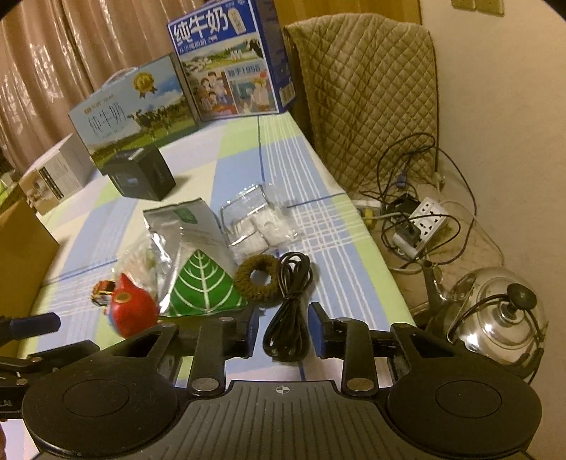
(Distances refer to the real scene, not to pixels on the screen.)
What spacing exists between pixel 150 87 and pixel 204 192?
0.315 metres

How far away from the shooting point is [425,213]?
557 mm

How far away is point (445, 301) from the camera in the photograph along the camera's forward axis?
1.206ft

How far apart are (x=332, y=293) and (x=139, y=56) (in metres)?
1.549

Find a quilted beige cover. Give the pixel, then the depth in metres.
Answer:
(368,88), 0.558 metres

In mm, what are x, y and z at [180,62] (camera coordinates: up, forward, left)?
(408, 456, 232)

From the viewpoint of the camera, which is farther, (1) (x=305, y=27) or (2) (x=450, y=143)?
(2) (x=450, y=143)

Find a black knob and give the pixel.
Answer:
(521, 296)

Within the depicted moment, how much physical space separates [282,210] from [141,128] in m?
0.443

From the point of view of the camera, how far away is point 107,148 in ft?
1.592

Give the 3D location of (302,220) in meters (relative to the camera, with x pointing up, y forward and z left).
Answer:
(0.024, 0.278, -0.020)

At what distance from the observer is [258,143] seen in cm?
42.5

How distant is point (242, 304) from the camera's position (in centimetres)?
21.4

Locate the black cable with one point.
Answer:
(288, 311)

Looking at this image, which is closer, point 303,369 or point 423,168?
point 303,369

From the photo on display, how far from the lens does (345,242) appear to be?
9.71 inches

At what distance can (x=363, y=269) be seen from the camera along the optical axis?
0.726 ft

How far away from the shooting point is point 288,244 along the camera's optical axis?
259 millimetres

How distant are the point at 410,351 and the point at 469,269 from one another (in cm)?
60.3

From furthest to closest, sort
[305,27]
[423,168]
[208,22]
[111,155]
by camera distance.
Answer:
[423,168] > [111,155] > [305,27] > [208,22]
